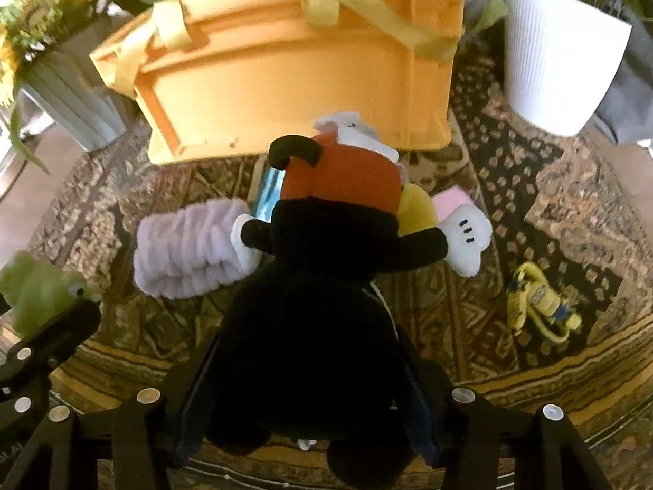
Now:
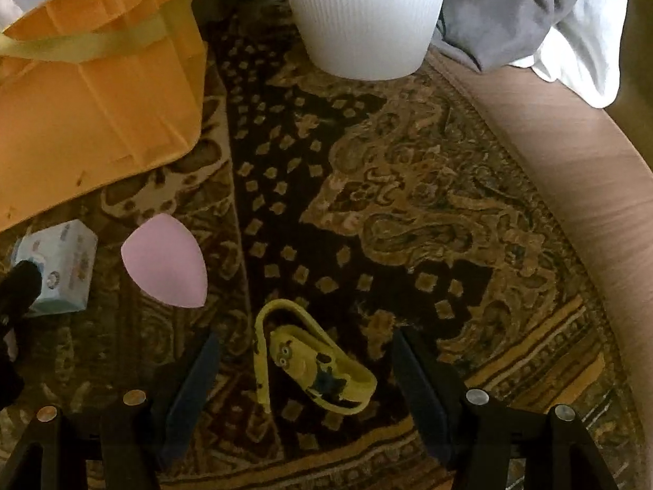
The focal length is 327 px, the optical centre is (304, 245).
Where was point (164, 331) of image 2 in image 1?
[437, 272]
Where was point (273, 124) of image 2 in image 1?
[496, 146]
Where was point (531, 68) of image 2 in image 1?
[647, 148]
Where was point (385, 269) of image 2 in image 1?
[571, 262]
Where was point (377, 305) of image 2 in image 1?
[568, 282]
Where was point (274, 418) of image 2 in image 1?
[514, 343]
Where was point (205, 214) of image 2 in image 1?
hidden
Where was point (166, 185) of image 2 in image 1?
[420, 166]
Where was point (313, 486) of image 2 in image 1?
[531, 392]
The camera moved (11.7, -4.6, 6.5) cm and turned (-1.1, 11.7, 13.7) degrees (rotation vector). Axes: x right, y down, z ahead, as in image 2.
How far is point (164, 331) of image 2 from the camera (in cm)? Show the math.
Same point in image 1: (437, 272)
Lens distortion: too large to triangulate
Depth by eye ≈ 15.1 cm
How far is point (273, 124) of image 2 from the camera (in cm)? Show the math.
Same point in image 1: (496, 146)
Lens distortion: too large to triangulate
Depth by eye ≈ 21.6 cm
